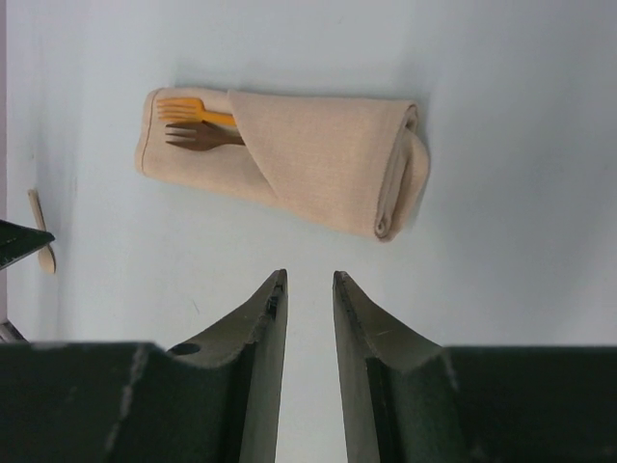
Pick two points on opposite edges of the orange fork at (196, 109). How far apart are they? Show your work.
Physical size ≈ 2.0 cm
Edges: (195, 122), (197, 98)
Size in the image = √((197 − 195)² + (122 − 98)²) = 24 px
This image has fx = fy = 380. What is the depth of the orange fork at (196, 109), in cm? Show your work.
Distance from the camera = focal length × physical size / size in the image = 380 × 2.0 / 24 = 31.7 cm
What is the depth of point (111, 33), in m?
0.415
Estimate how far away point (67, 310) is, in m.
0.550
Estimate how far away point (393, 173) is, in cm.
22.0
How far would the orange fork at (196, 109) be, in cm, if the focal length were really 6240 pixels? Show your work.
Distance from the camera = focal length × physical size / size in the image = 6240 × 2.0 / 24 = 520.0 cm
